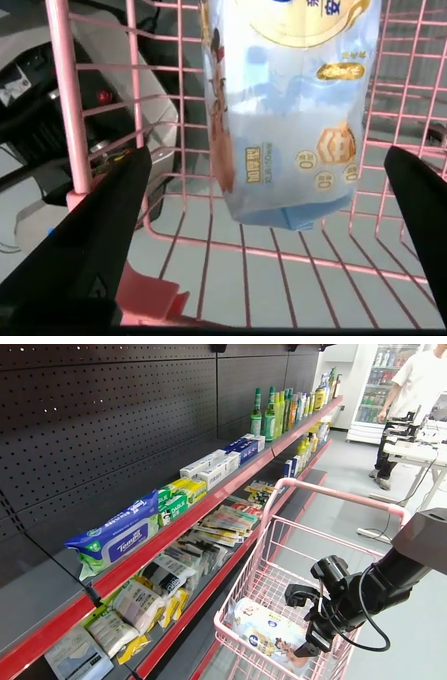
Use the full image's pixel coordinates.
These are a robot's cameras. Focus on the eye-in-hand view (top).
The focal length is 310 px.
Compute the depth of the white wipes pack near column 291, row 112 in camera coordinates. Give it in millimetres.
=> ~134mm.
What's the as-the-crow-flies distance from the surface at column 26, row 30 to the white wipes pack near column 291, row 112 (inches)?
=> ~27.0in.
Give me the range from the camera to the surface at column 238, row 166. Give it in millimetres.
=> ~142mm.
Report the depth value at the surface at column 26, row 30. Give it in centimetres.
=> ~62.3cm.
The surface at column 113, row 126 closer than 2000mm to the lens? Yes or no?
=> Yes.
